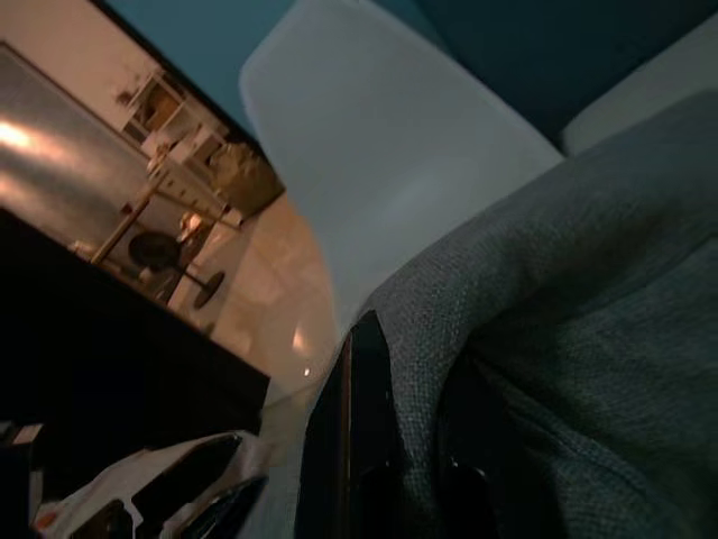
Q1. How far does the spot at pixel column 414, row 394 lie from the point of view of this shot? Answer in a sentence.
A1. In this image, the depth of the spot at pixel column 414, row 394 is roughly 73 mm.

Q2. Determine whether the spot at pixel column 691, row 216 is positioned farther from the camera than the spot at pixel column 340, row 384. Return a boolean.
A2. True

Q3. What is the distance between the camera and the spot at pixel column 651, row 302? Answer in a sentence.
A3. The z-distance from the camera to the spot at pixel column 651, row 302 is 107 mm.

